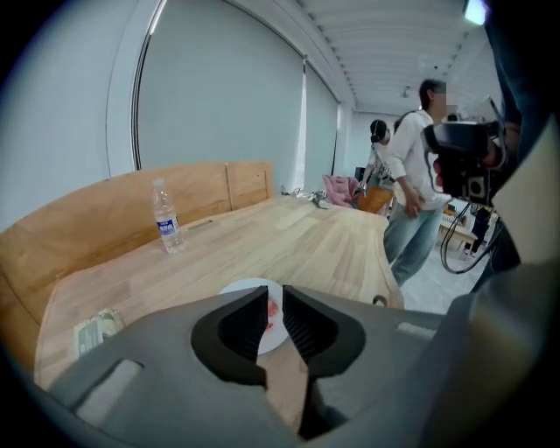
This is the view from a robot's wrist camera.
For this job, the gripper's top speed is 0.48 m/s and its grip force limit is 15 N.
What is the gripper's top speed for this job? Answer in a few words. 0.48 m/s
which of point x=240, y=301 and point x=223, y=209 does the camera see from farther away Point x=223, y=209.
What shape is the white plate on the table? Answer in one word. Round
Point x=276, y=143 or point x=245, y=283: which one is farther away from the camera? Point x=276, y=143.
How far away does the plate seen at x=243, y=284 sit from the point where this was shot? 26.7 cm.
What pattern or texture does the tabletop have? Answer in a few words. Light wood grain
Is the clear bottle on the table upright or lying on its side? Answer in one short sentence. The bottle is standing upright.
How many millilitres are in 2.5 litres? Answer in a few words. 2500 millilitres
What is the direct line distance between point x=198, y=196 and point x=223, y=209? 17.1 cm.
